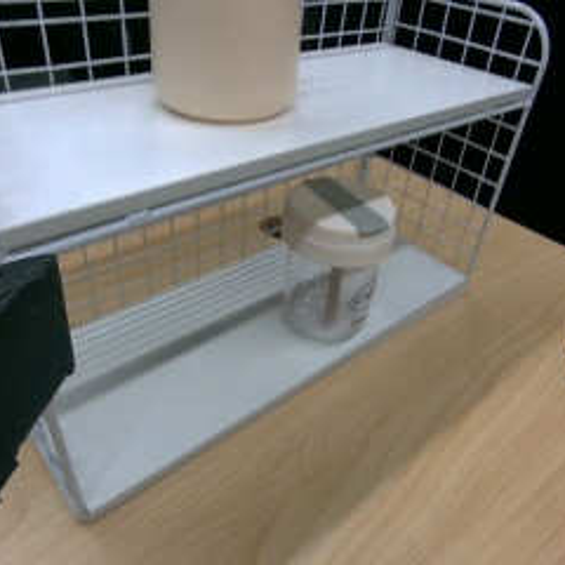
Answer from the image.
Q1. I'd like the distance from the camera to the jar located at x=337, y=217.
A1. 13.7 inches or so.

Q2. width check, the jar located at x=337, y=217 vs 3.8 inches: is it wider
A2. no

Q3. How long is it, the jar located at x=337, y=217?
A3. Somewhere around 5.0 inches.

